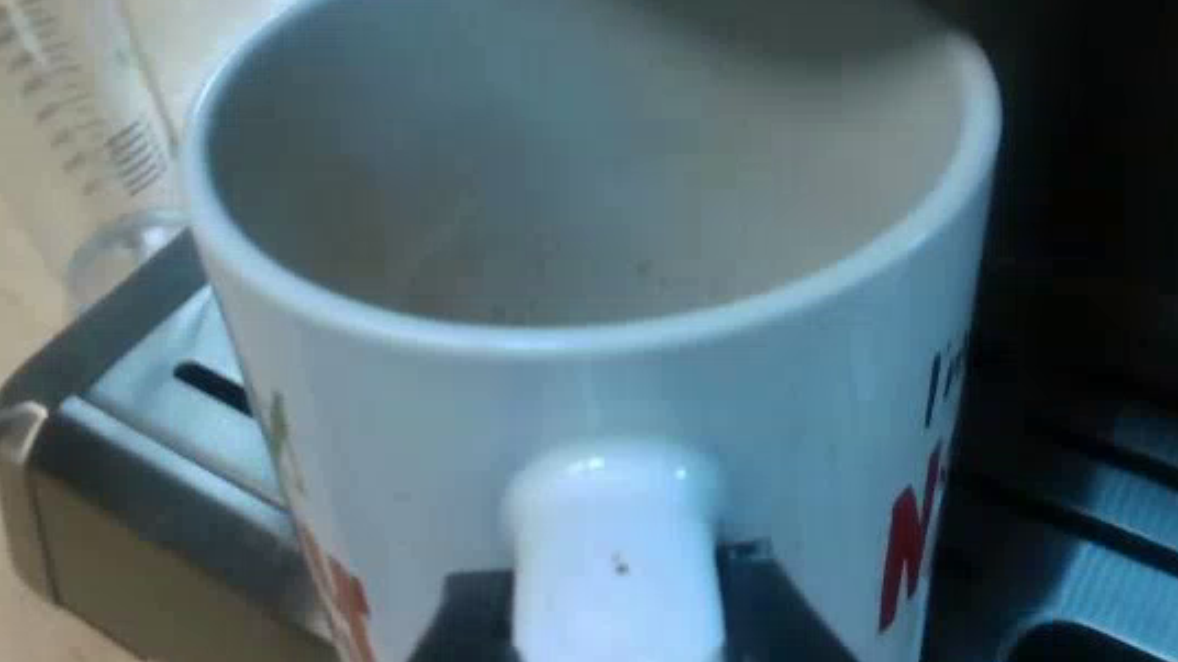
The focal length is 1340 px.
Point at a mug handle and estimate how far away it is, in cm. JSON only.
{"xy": [612, 517], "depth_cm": 10.4}
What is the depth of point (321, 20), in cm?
15.1
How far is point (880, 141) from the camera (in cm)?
15.2
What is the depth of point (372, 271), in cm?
16.3
